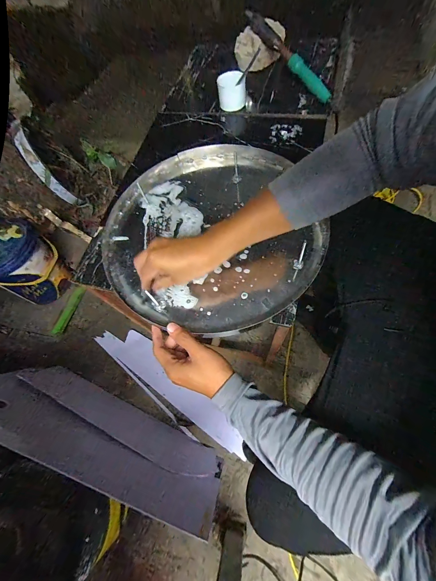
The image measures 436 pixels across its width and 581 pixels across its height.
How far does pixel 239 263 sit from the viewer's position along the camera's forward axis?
1.442ft

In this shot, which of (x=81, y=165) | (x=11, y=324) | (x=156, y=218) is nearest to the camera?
(x=156, y=218)

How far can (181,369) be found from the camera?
1.150 ft

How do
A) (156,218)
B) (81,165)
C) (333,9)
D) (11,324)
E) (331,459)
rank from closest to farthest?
(331,459) < (156,218) < (333,9) < (11,324) < (81,165)

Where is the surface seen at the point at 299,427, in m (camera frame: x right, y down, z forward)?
(0.103, 0.173, 0.317)

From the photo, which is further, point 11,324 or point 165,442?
point 11,324

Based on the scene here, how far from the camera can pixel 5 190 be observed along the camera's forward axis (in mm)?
888

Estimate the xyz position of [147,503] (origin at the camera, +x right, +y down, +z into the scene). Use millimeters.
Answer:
(-190, 571, 674)

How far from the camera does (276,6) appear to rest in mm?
609

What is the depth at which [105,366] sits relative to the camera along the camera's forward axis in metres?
0.993

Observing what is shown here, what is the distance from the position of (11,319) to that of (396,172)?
45.82 inches

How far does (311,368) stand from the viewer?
88.5cm

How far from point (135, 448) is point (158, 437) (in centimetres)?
9.2

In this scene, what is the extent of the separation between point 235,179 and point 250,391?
401 mm

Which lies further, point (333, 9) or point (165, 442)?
point (165, 442)

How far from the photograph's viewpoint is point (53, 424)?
2.288 ft

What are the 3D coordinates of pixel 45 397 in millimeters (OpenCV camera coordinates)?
(-542, 334, 788)

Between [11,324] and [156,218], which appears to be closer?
[156,218]

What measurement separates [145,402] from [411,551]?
34.15 inches

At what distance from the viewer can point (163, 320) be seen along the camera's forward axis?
0.414 meters

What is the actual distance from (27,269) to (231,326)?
774 millimetres

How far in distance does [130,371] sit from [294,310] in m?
0.786

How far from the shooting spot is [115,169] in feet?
4.173
